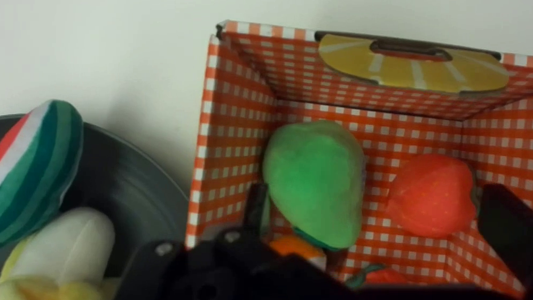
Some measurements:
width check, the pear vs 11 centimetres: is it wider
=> no
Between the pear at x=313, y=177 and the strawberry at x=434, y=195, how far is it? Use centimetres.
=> approx 6.9 centimetres
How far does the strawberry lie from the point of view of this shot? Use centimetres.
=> About 22.1 centimetres from the camera.
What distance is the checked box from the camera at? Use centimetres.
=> I'd estimate 21.8 centimetres.
